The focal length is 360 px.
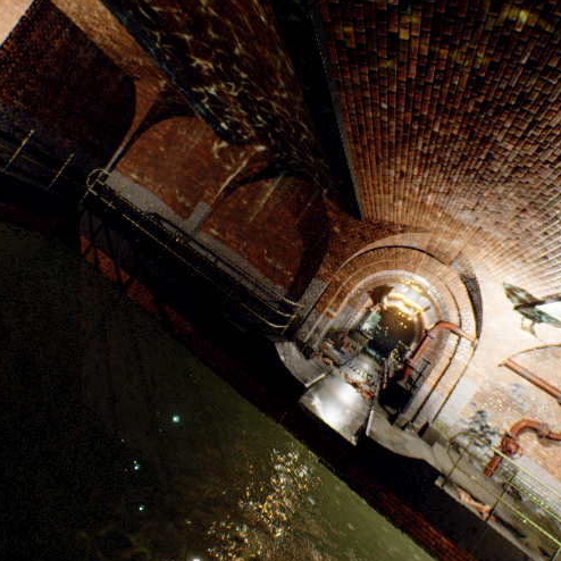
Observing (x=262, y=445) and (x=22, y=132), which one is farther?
(x=22, y=132)

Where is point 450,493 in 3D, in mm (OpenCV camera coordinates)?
(3644, 4506, 7835)

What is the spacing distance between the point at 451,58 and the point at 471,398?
360 inches

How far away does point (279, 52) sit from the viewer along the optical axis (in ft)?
16.5

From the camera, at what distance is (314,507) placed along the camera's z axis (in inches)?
345

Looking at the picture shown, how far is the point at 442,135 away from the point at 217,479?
9.01 metres

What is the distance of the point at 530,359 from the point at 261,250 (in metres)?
8.46

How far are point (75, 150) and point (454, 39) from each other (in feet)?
44.2

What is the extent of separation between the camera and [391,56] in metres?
3.72

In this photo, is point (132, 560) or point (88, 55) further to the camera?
point (88, 55)

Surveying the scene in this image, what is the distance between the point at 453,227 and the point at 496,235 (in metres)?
1.16

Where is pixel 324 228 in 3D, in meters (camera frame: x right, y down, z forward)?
(1.46, -1.72, 11.70)

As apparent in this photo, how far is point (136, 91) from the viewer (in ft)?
44.0

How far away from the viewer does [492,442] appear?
31.4 ft

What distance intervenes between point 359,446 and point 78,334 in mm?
8389

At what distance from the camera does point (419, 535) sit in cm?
788

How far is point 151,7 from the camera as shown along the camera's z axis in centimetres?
650

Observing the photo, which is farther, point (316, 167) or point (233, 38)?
point (316, 167)

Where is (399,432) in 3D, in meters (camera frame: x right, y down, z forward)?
(3.21, 4.02, 9.82)

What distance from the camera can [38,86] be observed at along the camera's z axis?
10971 mm

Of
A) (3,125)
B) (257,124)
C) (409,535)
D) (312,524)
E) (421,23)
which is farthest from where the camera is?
(3,125)

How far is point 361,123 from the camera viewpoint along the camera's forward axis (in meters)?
5.29

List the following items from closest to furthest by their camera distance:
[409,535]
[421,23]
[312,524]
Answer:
[421,23]
[409,535]
[312,524]
